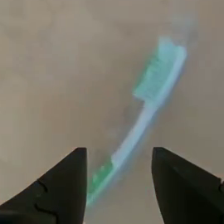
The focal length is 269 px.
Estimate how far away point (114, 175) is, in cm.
15.7
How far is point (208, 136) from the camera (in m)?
0.150
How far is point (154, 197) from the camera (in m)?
0.159
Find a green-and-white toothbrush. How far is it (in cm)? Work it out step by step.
Location: (148, 110)
Edge pixels: (100, 195), (175, 44)
Size in the image = √((175 − 100)² + (195 − 44)²) = 169 px
Real size ≈ 9.7 cm
Depth = focal length × real size / size in the image = 269 × 9.7 / 169 = 15.4 cm
